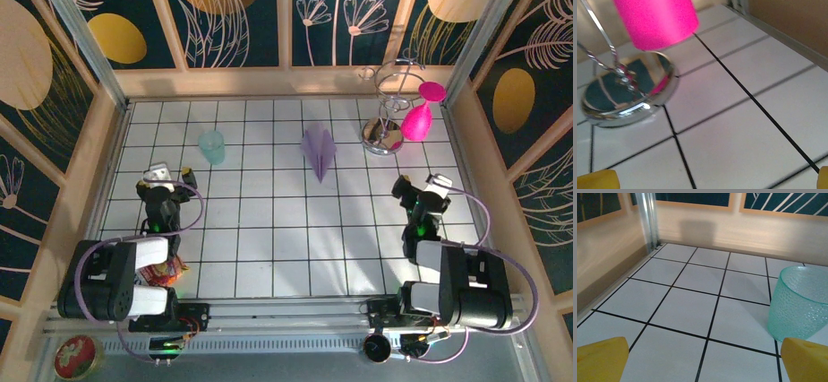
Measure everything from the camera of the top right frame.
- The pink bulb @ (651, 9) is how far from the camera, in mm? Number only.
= 203
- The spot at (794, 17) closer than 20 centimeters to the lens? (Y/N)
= N
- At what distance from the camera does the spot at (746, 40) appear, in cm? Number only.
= 34
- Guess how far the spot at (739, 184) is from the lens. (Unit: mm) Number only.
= 176
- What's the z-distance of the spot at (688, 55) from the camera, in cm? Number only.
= 35
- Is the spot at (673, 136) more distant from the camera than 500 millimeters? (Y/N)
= N
